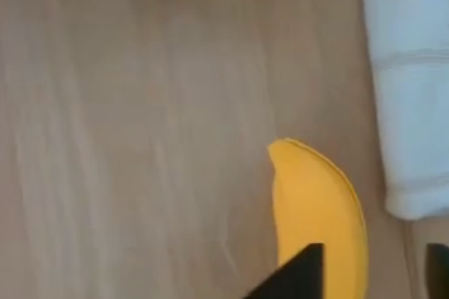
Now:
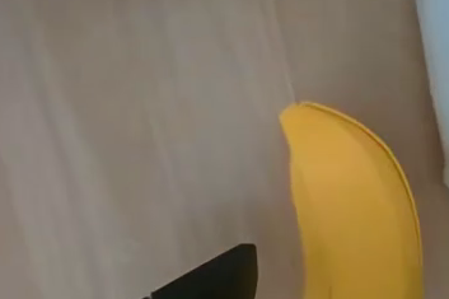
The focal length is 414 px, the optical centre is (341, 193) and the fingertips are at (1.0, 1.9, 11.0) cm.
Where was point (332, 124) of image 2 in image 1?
[310, 158]
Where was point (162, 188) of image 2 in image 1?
[158, 196]
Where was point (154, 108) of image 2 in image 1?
[159, 130]
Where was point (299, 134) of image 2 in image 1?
[284, 164]
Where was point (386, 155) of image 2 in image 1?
[347, 186]
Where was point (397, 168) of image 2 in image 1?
[353, 195]
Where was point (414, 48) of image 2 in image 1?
[367, 106]
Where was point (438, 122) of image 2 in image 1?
[383, 163]
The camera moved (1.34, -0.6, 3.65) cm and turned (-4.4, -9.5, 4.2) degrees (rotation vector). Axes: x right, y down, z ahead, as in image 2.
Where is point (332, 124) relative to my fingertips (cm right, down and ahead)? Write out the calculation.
Same point in image 1: (310, 158)
Lens distortion: small
Corrected for the turn = (310, 158) rotated by (4.4, 9.5, -4.2) degrees = (375, 125)
Parallax in x = 375 - 332 = 43 px
Pixels from centre = 375 - 341 = 34 px
Depth = (focal length * move right - pixels from centre * move ahead) / parallax = (414 * 1.34 - 34 * 3.65) / 43 = (554.76 - 124.1) / 43 = 430.66 / 43 = 10.0 cm
Right of the camera = (x - centre x) * depth / focal length = (332 - 341) * 10.0 / 414 = -0.2 cm
Down from the camera = (y - centre y) * depth / focal length = (124 - 193) * 10.0 / 414 = -1.7 cm
From the fingertips = (right, down, depth) - fingertips = (-0.2, -1.7, 10.0) - (1.0, 1.9, 11.0) = (-1.2, -3.6, -1.0) cm
If I closed now, would that point be between the fingertips? no
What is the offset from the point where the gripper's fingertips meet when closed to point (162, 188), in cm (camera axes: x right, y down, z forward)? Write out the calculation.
Same point in image 1: (158, 196)
Lens distortion: small
Corrected for the turn = (158, 196) rotated by (4.4, 9.5, -4.2) degrees = (234, 175)
Parallax in x = 234 - 162 = 72 px
Pixels from centre = 234 - 341 = -107 px
Depth = (focal length * move right - pixels from centre * move ahead) / parallax = (414 * 1.34 - (-107) * 3.65) / 72 = (554.76 - (-390.55)) / 72 = 945.31 / 72 = 13.1 cm
Right of the camera = (x - centre x) * depth / focal length = (162 - 341) * 13.1 / 414 = -5.7 cm
Down from the camera = (y - centre y) * depth / focal length = (188 - 193) * 13.1 / 414 = -0.2 cm
From the fingertips = (right, down, depth) - fingertips = (-5.7, -0.2, 13.1) - (1.0, 1.9, 11.0) = (-6.7, -2.1, 2.1) cm
If I closed now, would that point be between the fingertips? no
